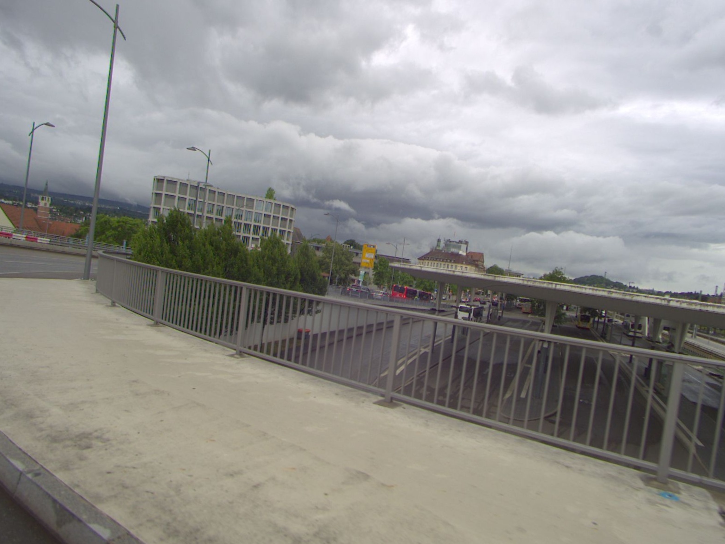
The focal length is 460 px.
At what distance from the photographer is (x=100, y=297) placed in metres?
11.3

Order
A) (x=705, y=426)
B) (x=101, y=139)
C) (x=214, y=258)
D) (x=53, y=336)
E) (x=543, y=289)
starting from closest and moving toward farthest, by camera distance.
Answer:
(x=53, y=336) → (x=101, y=139) → (x=214, y=258) → (x=543, y=289) → (x=705, y=426)

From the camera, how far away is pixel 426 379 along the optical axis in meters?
33.4

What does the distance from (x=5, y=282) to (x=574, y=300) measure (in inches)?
951

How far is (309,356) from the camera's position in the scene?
35.2 meters

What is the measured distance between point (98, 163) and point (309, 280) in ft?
72.7

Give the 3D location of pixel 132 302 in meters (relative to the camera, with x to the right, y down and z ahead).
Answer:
(-4.39, 0.57, 8.89)

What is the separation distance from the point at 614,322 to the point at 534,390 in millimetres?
53024

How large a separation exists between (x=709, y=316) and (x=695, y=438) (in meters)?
10.3

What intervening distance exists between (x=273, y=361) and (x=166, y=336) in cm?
2477

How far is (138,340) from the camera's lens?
22.2 ft

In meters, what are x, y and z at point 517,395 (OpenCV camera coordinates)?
(10.72, 8.22, 31.06)

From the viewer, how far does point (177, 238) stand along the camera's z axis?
19846 millimetres

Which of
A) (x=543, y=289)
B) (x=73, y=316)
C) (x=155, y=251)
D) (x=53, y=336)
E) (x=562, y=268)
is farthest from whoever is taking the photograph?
(x=562, y=268)

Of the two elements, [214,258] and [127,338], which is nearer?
[127,338]

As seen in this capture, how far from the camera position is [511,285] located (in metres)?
27.0

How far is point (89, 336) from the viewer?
671 centimetres

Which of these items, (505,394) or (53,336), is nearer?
(53,336)

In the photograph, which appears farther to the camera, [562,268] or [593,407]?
[562,268]

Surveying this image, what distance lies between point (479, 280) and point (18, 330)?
25951 millimetres

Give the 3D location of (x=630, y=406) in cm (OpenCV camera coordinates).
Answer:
(1987, 956, 3315)

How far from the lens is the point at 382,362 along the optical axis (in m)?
37.2

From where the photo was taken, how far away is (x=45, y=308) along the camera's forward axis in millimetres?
8793
